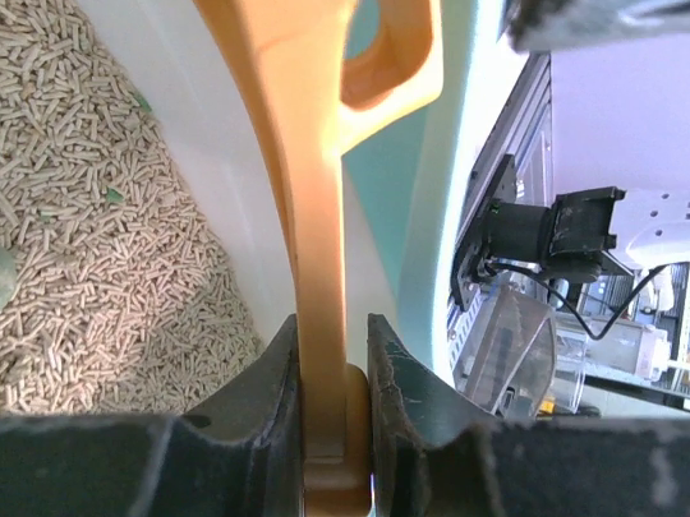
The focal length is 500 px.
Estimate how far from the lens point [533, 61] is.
About 0.664 metres.

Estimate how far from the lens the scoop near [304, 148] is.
About 0.080 metres.

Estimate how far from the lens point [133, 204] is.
About 0.168 metres.

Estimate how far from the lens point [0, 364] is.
About 0.149 metres.

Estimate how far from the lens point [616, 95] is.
About 0.700 metres.

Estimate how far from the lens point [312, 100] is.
About 0.077 metres.

